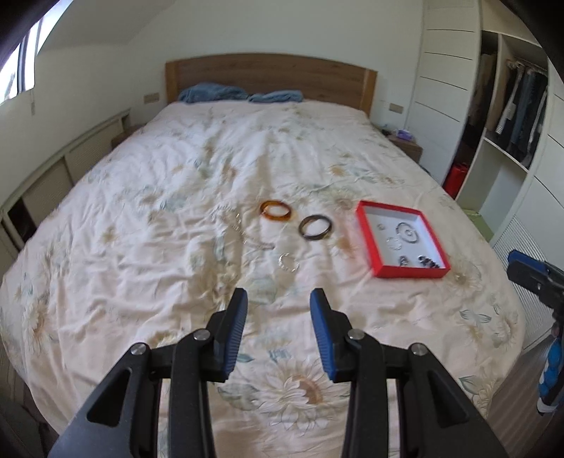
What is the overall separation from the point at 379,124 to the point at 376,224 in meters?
1.893

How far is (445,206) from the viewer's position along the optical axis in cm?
59.7

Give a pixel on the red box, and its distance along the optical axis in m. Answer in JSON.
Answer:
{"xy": [402, 240], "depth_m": 0.477}

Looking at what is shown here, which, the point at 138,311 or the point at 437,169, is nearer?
the point at 138,311

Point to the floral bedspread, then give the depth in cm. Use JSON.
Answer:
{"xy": [141, 217], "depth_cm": 45.3}

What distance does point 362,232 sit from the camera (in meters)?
0.476

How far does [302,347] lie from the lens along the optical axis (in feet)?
0.927

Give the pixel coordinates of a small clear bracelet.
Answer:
(289, 261)

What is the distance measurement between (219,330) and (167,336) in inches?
9.41

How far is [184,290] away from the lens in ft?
1.040

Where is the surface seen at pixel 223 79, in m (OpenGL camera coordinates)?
(-0.466, 1.323, -1.423)

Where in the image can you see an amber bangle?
[276, 212]

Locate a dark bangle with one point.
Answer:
(316, 226)

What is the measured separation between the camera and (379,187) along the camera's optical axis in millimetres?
643

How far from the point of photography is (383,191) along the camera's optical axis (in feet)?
2.058

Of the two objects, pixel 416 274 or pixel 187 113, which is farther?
pixel 187 113

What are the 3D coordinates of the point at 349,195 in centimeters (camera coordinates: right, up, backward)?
(20.0, 11.9, -58.5)

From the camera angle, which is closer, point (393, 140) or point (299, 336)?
point (299, 336)

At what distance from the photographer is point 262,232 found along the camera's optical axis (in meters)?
0.467

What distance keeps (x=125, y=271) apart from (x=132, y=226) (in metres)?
0.145

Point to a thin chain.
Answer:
[238, 218]

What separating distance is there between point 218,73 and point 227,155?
4.246 feet

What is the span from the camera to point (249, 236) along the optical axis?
18.04 inches
